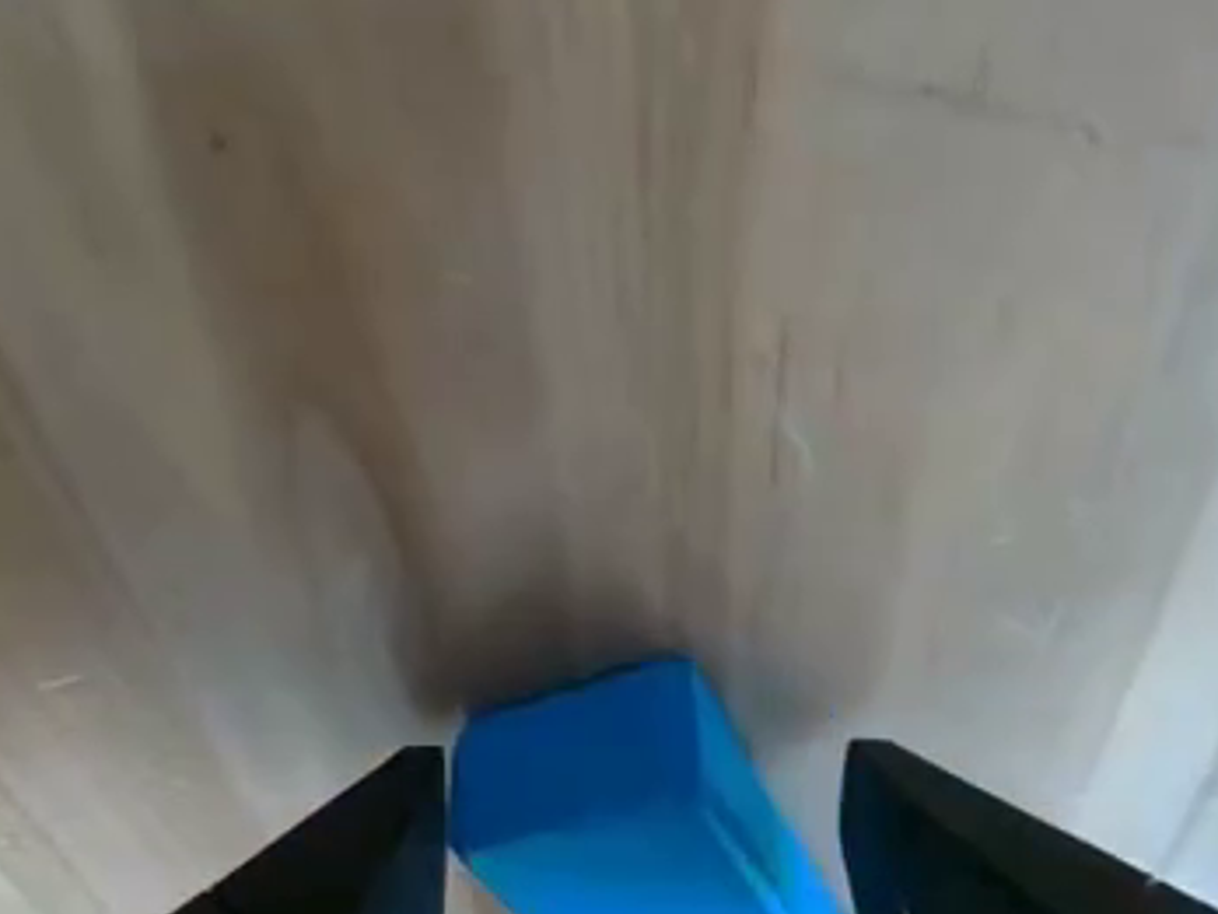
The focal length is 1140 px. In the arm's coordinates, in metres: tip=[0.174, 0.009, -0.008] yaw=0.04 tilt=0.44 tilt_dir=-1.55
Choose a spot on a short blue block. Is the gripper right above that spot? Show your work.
Short blue block: at (631, 852)
Going straight down, the gripper lands at: (662, 787)
Gap right in the image ≈ -0.003 m
Gap up in the image ≈ 0.004 m
Image right, in the arm's axes = (cos(yaw), sin(yaw)) = (cos(0.04), sin(0.04)) = (0.999, 0.040)
Image up, in the arm's axes = (-sin(yaw), cos(yaw)) = (-0.040, 0.999)
Move = gap right · image right + gap up · image up = -0.003 · (0.999, 0.040) + 0.004 · (-0.040, 0.999) = (-0.003, 0.004) m
Target = tip + move = (0.174, 0.009) + (-0.003, 0.004) = (0.171, 0.013) m
Distance to move = √((-0.003)² + 0.004²) = 0.005 m
Lined up (within 0.02 m)? 0.005 < 0.02, so yes
